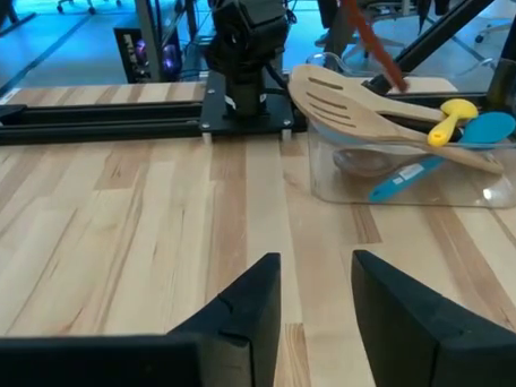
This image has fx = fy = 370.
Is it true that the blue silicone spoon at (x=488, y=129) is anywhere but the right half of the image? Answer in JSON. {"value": "no"}
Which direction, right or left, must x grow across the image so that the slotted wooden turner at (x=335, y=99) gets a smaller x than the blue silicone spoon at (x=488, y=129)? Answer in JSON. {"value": "right"}
